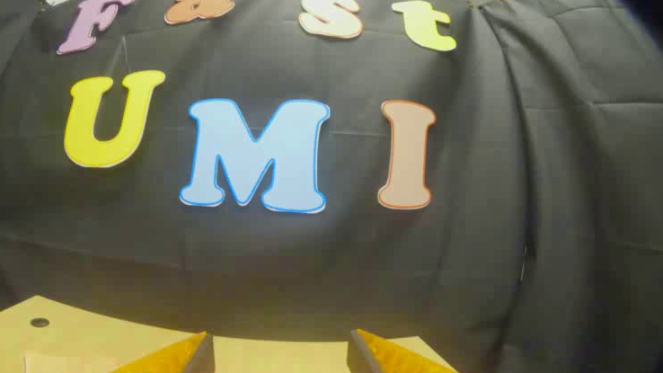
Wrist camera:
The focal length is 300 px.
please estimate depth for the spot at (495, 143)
About 74.7 centimeters
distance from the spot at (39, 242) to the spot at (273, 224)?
About 68.8 centimeters
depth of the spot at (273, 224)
About 64.0 centimeters
